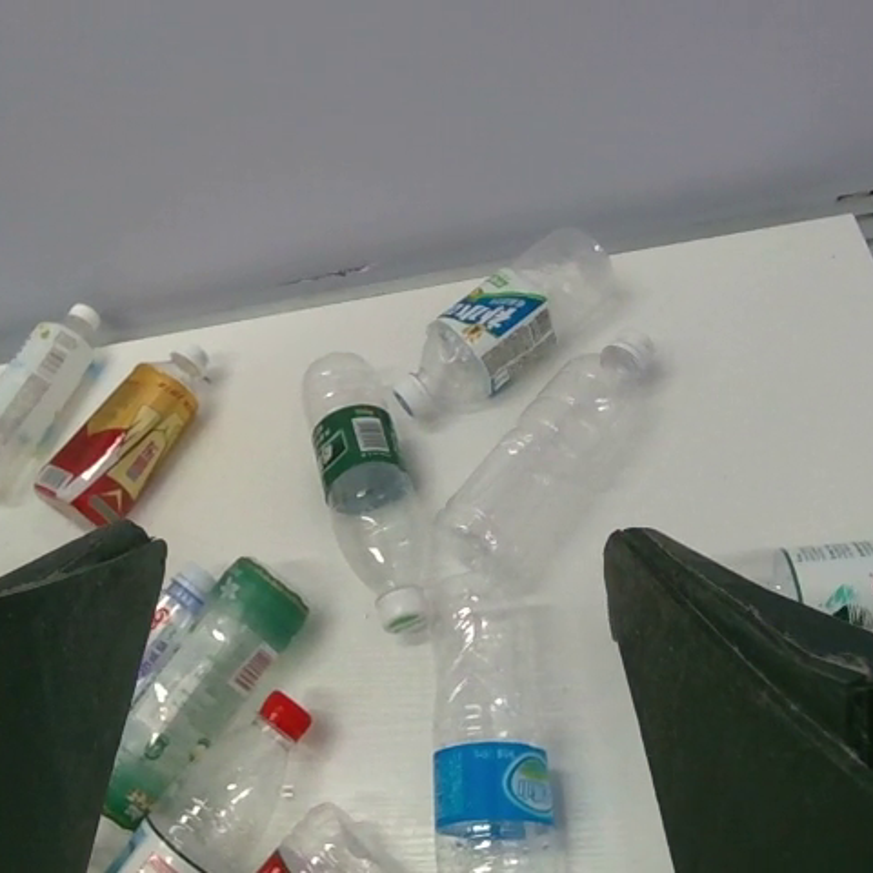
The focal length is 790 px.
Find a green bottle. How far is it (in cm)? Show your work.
Location: (240, 637)
Opposite edges: (160, 673), (227, 723)
Size in the image = sqrt((227 - 160)^2 + (723 - 673)^2) = 84 px
Actual size: about 5.3 cm
Distance = focal length * actual size / size in the image = 790 * 5.3 / 84 = 49.8 cm
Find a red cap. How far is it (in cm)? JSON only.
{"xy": [282, 713], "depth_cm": 47.8}
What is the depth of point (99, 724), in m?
0.120
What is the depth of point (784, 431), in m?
0.539
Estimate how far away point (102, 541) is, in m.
0.127
